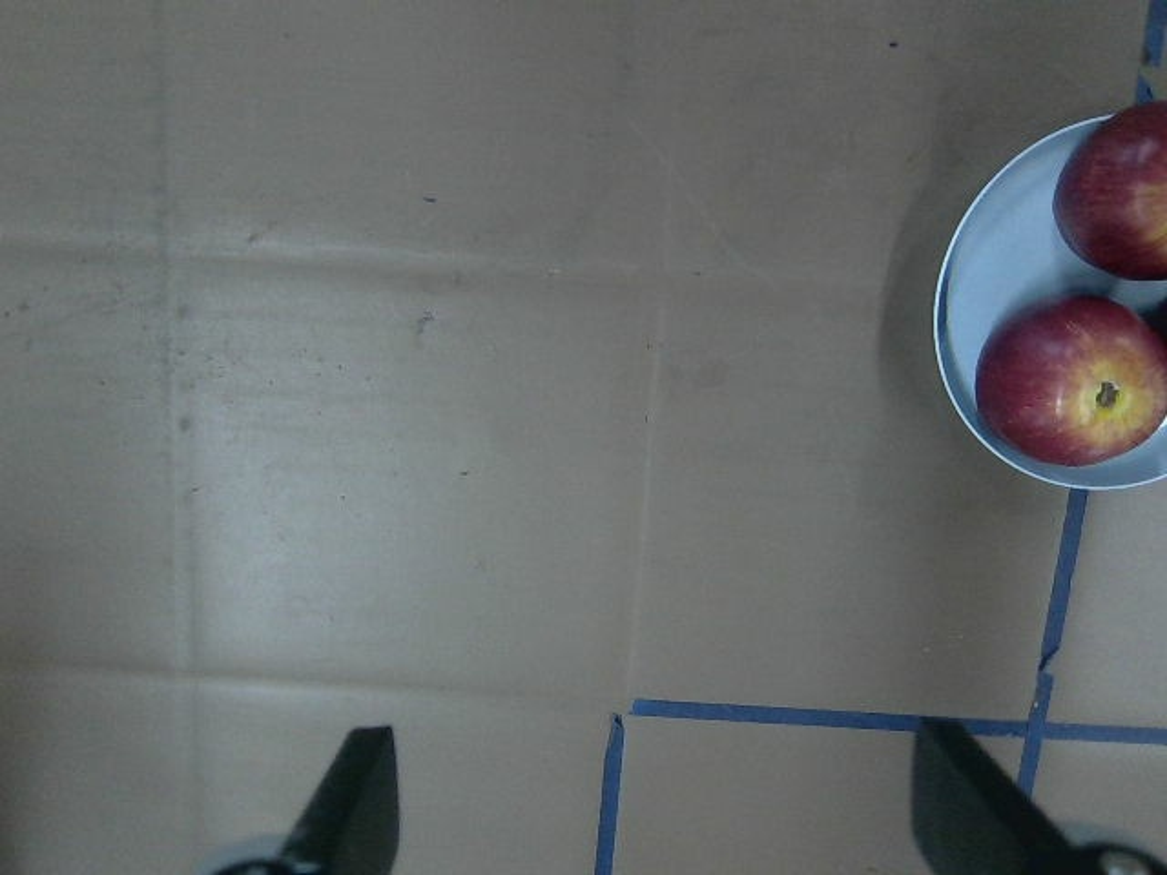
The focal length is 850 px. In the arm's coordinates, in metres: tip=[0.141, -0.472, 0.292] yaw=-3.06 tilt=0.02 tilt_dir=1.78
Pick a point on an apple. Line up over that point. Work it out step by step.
Apple: at (1071, 372)
Where the gripper would land: (613, 481)
Error right in the picture ≈ 0.201 m
Error up in the picture ≈ 0.058 m
Picture right, in the arm's axes = (cos(yaw), sin(yaw)) = (cos(-3.06), sin(-3.06)) = (-0.997, -0.082)
Picture up, in the arm's axes = (-sin(yaw), cos(yaw)) = (0.082, -0.997)
Move = error right × picture right + error up × picture up = 0.201 × (-0.997, -0.082) + 0.058 × (0.082, -0.997) = (-0.196, -0.074) m
Target = tip + move = (0.141, -0.472) + (-0.196, -0.074) = (-0.055, -0.546) m
Length of the move = √((-0.196)² + (-0.074)²) = 0.210 m
Lined up before moving (within 0.02 m)? 0.210 ≥ 0.02, so no
